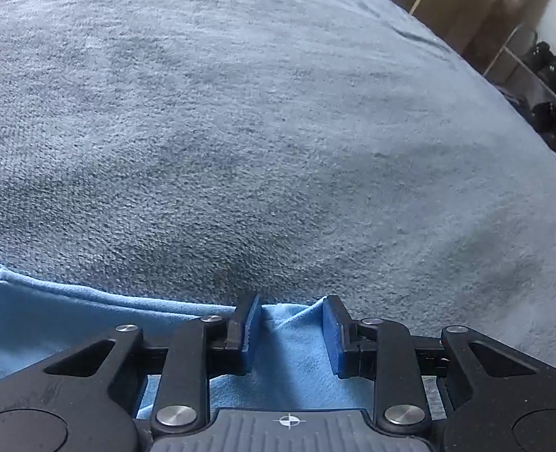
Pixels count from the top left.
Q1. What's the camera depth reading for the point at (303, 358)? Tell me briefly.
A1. 14 cm.

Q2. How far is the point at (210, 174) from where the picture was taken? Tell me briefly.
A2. Approximately 19 cm.

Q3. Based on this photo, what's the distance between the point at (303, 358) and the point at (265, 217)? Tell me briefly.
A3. Roughly 7 cm in a straight line.

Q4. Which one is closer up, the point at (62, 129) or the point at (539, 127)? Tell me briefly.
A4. Closer: the point at (62, 129)

